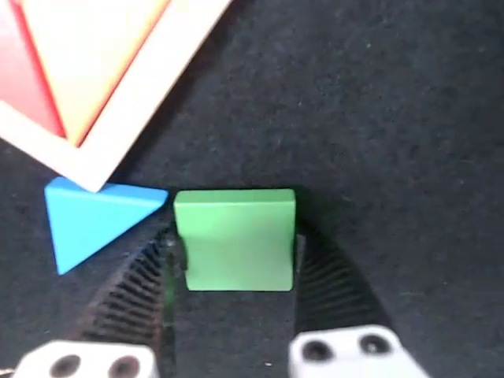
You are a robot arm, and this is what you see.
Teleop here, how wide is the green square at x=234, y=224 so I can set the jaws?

35 mm

